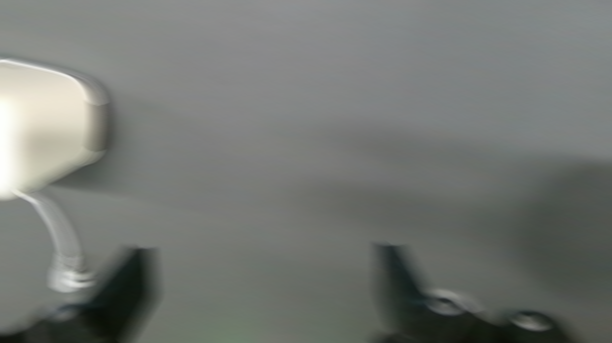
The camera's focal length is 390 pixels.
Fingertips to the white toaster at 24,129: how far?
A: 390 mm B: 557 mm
A

